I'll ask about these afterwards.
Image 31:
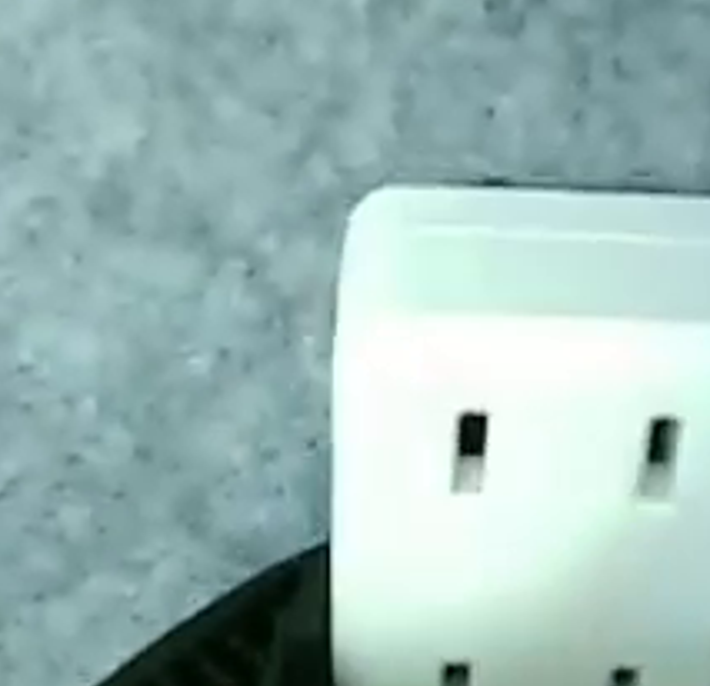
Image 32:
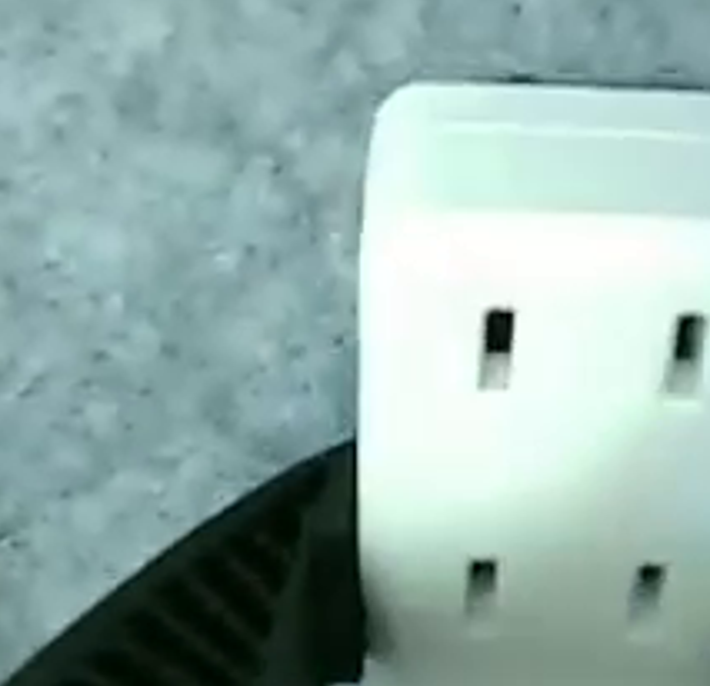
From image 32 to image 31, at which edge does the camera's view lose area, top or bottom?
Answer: Bottom
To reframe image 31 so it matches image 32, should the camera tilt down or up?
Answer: Down
